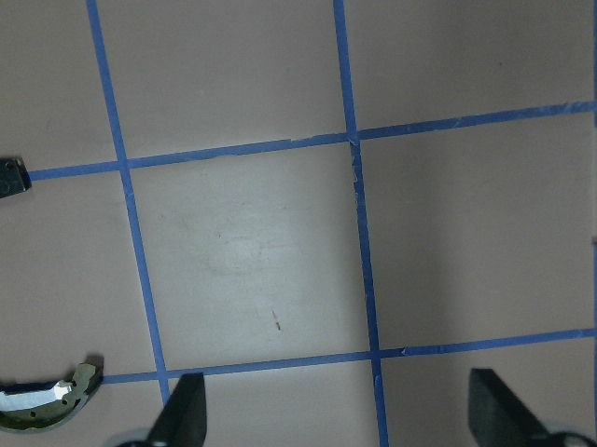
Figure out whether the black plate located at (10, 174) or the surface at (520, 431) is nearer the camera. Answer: the surface at (520, 431)
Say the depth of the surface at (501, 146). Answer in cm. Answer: roughly 43.3 cm
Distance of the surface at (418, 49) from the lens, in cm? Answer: roughly 41.9 cm
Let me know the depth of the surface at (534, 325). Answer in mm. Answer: roughly 466 mm
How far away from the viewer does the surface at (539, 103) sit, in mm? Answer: roughly 424 mm
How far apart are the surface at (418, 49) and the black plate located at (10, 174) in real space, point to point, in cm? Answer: roughly 43.0 cm
